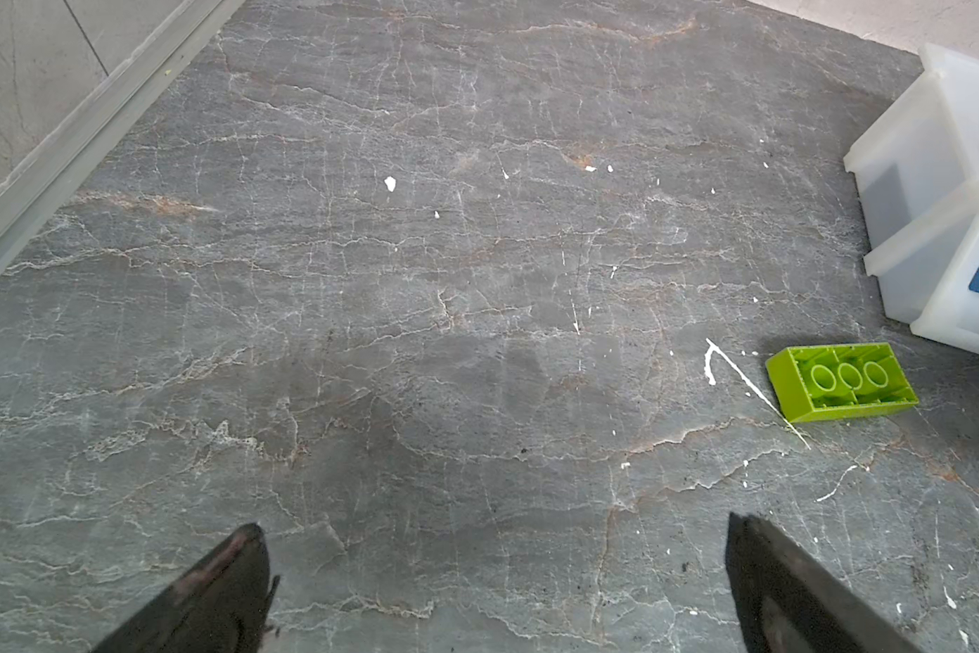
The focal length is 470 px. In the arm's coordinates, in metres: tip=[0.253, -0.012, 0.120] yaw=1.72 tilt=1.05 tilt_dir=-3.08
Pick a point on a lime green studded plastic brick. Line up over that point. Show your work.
Lime green studded plastic brick: at (831, 381)
Going straight down, the gripper lands at: (458, 589)
Offset right in the picture ≈ 0.183 m
Offset up in the picture ≈ 0.083 m
Picture right, in the arm's axes = (cos(yaw), sin(yaw)) = (cos(1.72), sin(1.72)) = (-0.149, 0.989)
Picture up, in the arm's axes = (-sin(yaw), cos(yaw)) = (-0.989, -0.149)
Move = offset right * picture right + offset up * picture up = 0.183 * (-0.149, 0.989) + 0.083 * (-0.989, -0.149) = (-0.109, 0.169) m
New position = tip + move = (0.253, -0.012) + (-0.109, 0.169) = (0.144, 0.157) m
Length of the move = sqrt((-0.109)^2 + 0.169^2) = 0.201 m
Lined up before the move (within 0.02 m)? 0.201 >= 0.02, so no
